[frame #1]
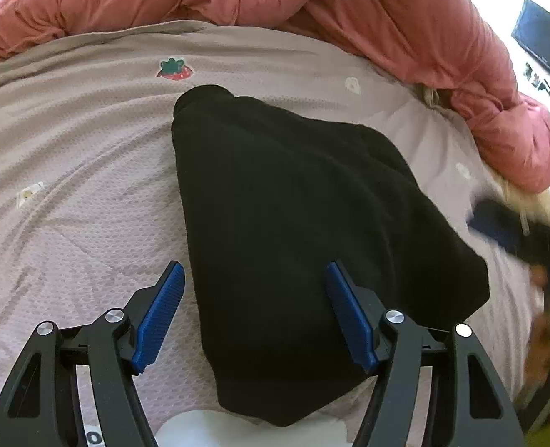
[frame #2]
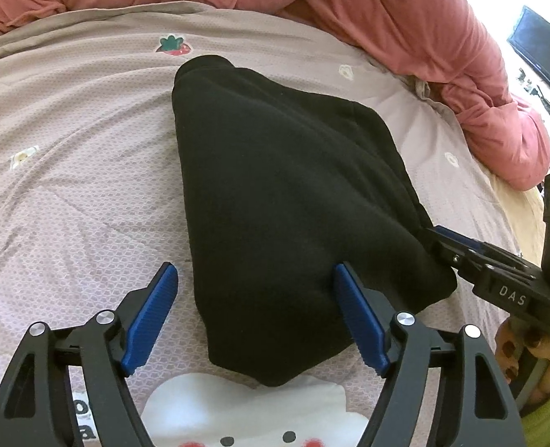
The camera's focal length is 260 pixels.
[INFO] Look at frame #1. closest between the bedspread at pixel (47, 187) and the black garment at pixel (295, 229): The black garment
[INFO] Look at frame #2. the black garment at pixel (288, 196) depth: 12.6 centimeters
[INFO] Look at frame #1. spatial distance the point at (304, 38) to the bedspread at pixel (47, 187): 45.4 centimeters
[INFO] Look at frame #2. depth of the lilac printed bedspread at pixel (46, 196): 13.6 centimeters
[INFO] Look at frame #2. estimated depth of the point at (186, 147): 14.6 centimeters
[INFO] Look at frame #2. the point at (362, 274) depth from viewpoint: 12.6 centimeters
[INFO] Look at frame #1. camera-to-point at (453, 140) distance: 39.2 centimeters
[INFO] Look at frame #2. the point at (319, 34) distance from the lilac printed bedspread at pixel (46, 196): 49.8 centimeters
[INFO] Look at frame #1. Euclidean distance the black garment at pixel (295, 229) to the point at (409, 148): 28.3 centimeters
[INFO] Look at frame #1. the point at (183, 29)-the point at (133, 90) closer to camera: The point at (133, 90)
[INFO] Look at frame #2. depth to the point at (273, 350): 10.2 centimeters
